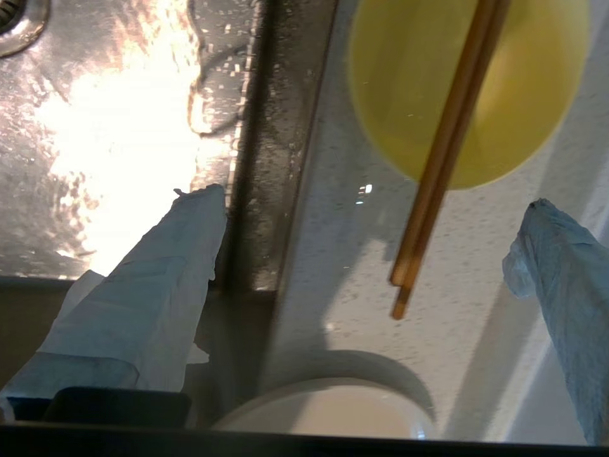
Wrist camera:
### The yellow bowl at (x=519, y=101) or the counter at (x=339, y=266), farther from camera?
counter

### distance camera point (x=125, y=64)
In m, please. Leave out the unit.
0.397

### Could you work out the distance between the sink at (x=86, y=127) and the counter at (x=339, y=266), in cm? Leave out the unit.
30.1

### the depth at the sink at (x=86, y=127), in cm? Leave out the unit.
41.1

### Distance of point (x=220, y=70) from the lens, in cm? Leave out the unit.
41.2

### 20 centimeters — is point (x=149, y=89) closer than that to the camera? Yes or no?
No.

